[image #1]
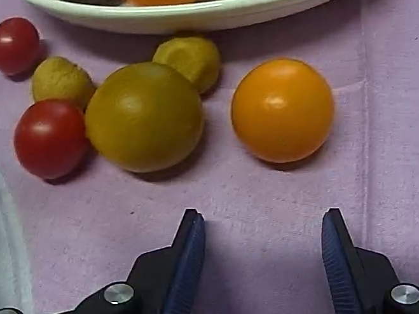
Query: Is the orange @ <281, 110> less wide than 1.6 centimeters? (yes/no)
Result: No
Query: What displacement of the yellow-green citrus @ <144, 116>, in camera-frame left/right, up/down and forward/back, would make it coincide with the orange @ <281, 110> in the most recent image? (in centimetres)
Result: 4.4 centimeters to the right, 0.2 centimeters up, 0.4 centimeters forward
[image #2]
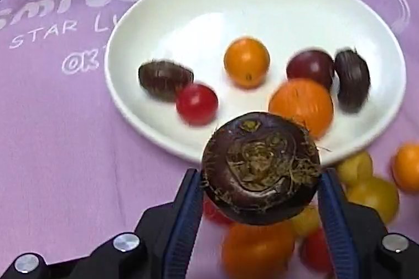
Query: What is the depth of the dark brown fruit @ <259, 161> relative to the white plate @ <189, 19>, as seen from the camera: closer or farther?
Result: Closer
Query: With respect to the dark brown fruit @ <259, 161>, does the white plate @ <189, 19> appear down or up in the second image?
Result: Up
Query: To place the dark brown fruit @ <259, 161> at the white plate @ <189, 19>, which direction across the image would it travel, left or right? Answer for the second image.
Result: Left
